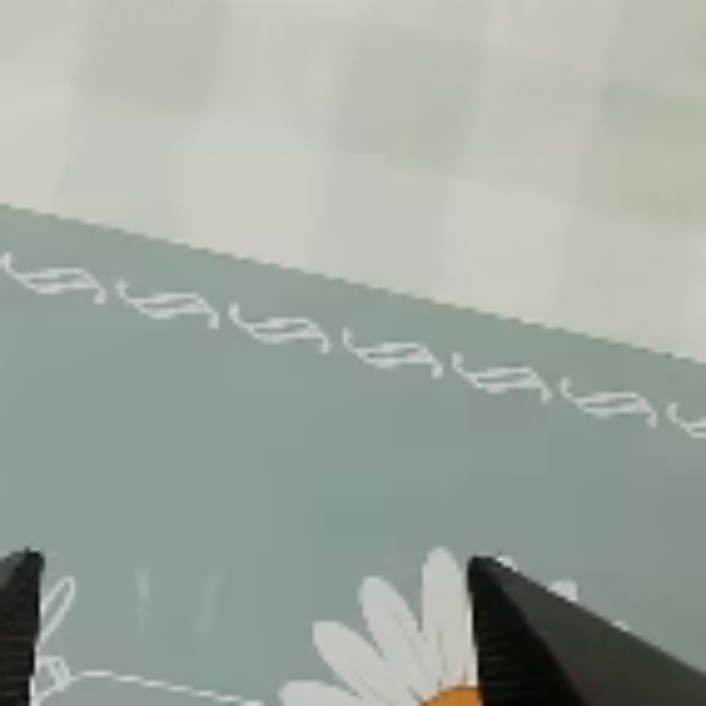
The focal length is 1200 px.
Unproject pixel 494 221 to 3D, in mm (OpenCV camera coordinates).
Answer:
(44, -41, 379)

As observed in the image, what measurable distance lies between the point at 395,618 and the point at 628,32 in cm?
19.8

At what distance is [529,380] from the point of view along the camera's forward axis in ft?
1.24

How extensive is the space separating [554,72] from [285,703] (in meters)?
0.21

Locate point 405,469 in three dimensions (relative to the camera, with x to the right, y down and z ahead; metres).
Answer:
(0.016, 0.036, 0.371)

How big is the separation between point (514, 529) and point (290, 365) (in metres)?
0.09

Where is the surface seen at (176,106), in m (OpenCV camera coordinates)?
(-0.054, -0.076, 0.369)

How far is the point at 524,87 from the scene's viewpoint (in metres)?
0.38

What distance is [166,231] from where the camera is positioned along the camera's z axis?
1.203 feet

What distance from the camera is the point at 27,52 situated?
0.36 metres

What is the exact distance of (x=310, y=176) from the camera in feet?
1.22

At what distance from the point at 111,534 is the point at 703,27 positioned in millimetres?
244

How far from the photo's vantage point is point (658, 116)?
387 millimetres

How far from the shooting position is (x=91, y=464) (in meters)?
0.36

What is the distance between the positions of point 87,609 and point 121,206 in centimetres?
12.4

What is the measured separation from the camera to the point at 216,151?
0.37 metres

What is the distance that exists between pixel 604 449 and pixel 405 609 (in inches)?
3.15

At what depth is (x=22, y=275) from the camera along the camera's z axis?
1.183 feet
